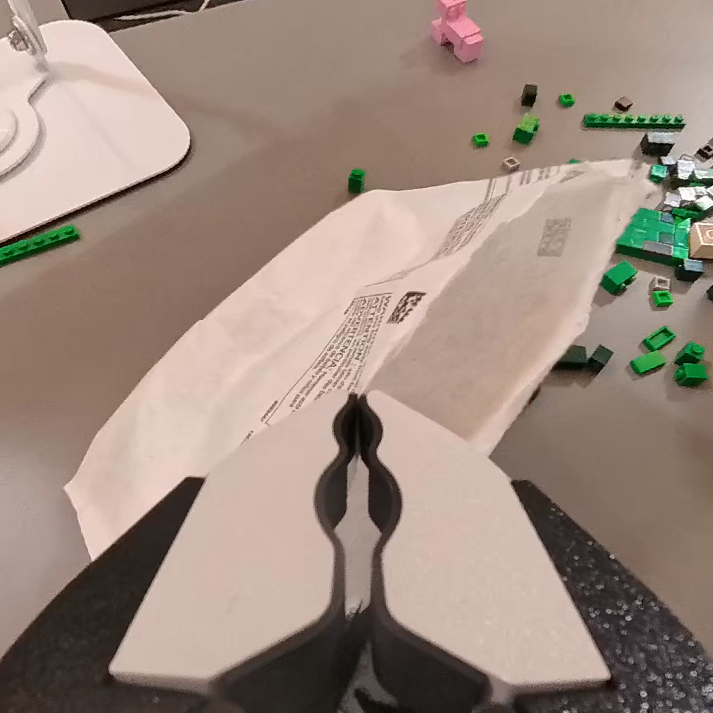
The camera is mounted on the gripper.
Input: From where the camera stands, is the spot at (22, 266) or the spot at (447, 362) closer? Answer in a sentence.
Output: Between the spot at (22, 266) and the spot at (447, 362), the one that comes first in depth is the spot at (447, 362).
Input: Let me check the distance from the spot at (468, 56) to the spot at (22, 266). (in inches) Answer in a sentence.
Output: A string stretched from the spot at (468, 56) to the spot at (22, 266) would measure 12.3 in.
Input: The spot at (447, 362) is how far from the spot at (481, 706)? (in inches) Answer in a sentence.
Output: The segment joining the spot at (481, 706) and the spot at (447, 362) has a length of 3.7 in.
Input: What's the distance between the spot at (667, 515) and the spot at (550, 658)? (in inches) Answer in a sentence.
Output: A string stretched from the spot at (667, 515) to the spot at (550, 658) would measure 7.8 in.
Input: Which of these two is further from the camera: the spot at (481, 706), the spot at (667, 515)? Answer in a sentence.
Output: Comparing the spot at (667, 515) and the spot at (481, 706), the more distant object is the spot at (667, 515).
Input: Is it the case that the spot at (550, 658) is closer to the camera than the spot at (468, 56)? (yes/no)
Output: Yes.
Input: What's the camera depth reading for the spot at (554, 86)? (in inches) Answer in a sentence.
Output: The picture puts the spot at (554, 86) at a depth of 15.1 in.
